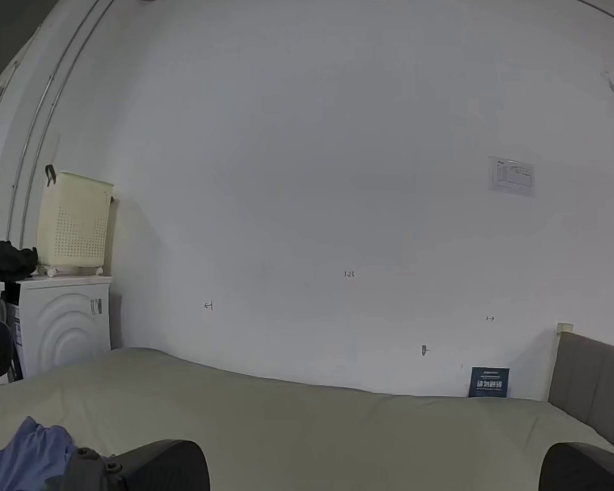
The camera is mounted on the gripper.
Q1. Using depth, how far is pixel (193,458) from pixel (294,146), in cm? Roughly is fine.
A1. 136 cm

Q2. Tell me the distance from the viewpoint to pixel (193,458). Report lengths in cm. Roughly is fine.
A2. 8 cm

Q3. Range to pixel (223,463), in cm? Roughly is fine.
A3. 54 cm

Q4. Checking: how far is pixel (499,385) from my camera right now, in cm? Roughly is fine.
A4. 97 cm

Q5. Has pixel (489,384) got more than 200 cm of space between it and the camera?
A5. No

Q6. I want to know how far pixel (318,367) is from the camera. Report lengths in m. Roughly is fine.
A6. 1.18 m

